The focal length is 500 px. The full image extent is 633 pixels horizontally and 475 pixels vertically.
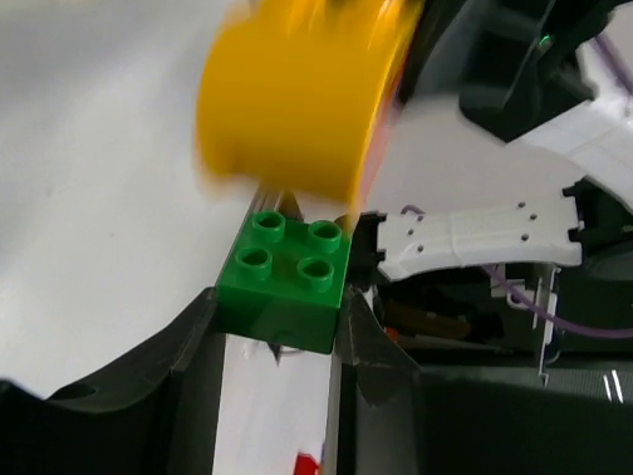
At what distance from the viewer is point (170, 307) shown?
0.426m

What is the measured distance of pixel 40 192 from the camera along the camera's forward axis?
1.005 feet

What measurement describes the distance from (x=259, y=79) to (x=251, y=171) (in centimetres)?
1.6

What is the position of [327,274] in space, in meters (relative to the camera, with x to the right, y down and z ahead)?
(0.003, 0.010, 0.134)

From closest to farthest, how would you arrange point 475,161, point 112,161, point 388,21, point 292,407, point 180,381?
point 292,407 < point 180,381 < point 388,21 < point 112,161 < point 475,161

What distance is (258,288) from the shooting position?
0.412 feet

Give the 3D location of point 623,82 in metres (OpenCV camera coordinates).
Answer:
(0.196, -0.099, 0.327)

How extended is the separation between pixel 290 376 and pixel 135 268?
336 millimetres

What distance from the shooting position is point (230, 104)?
0.085m

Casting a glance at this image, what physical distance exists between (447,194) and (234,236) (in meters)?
0.456

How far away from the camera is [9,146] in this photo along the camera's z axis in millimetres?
287

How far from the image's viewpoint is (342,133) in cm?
8.4

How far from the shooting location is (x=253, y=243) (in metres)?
0.139

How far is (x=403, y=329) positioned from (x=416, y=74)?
4664 mm

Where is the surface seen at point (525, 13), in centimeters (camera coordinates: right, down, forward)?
(6.5, -7.0, 15.9)

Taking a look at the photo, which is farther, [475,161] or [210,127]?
[475,161]

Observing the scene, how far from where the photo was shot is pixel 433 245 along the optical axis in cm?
51.5

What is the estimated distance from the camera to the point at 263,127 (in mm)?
85

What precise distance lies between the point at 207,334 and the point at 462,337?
465.9cm

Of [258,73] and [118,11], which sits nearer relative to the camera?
[258,73]

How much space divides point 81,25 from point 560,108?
0.328 meters

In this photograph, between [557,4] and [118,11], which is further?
[118,11]

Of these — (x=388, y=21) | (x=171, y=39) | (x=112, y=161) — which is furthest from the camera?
(x=171, y=39)
